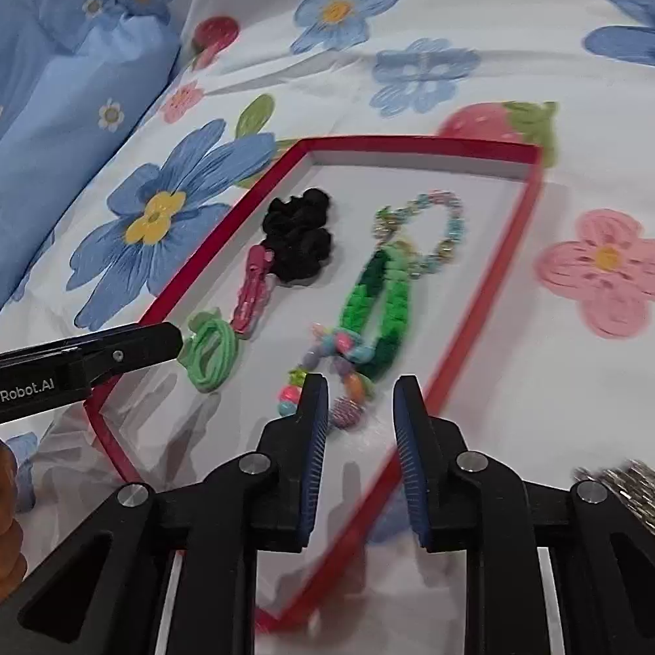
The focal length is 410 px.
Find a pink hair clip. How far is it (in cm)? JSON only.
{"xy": [254, 292], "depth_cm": 25.7}
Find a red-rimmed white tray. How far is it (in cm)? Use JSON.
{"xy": [164, 434], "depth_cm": 22.4}
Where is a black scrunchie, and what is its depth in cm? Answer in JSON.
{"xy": [298, 238], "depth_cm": 26.7}
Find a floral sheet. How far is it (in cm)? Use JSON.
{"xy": [644, 8], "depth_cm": 24.9}
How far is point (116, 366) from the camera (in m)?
0.152
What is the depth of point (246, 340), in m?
0.250
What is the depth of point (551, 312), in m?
0.182
